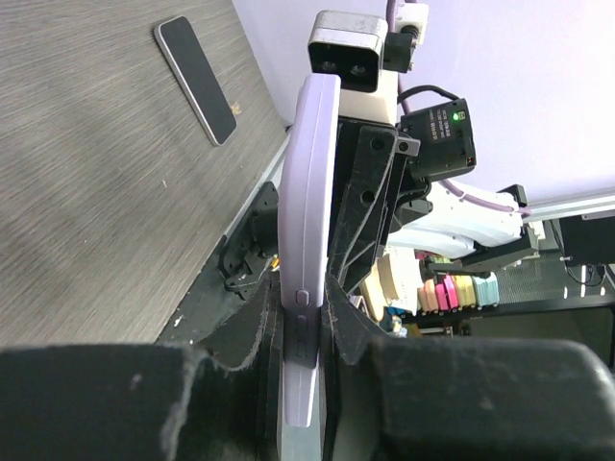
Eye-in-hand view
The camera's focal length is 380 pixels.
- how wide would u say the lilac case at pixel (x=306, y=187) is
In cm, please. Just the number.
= 1.1
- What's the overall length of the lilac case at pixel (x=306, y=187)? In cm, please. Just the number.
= 11.3
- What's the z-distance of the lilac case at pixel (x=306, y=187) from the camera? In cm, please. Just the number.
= 8.5
